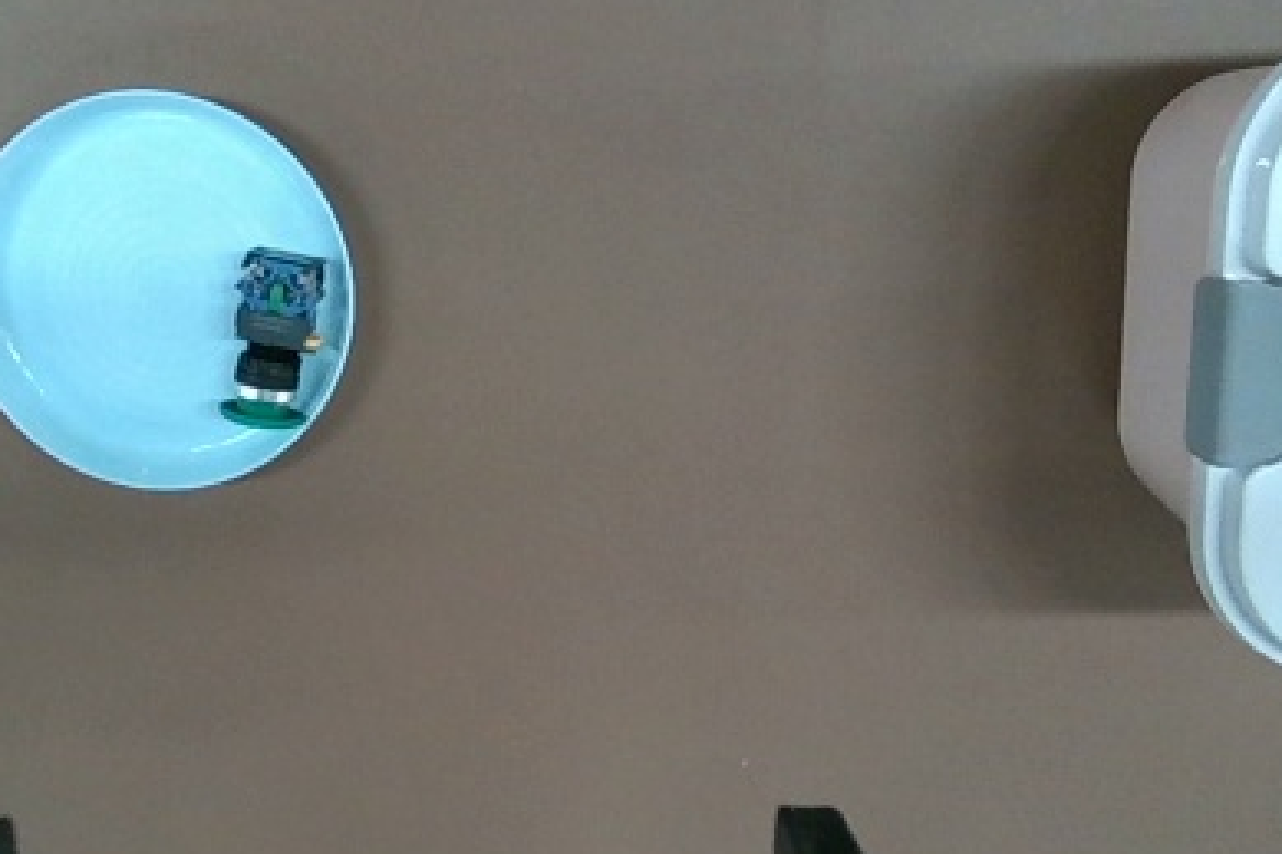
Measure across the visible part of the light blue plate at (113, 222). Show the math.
Actual size ≈ 18.2 cm
Opposite edges: (18, 427), (288, 156)
Size in the image = √((288 − 18)² + (427 − 156)²) = 383 px
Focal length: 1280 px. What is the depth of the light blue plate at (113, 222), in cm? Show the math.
Depth = focal length × actual size / size in the image = 1280 × 18.2 / 383 = 60.8 cm
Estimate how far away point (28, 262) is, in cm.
59.7
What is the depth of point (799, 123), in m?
0.568
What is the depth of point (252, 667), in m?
0.636
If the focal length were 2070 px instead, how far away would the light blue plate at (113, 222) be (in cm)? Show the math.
Depth = focal length × actual size / size in the image = 2070 × 18.2 / 383 = 98.4 cm
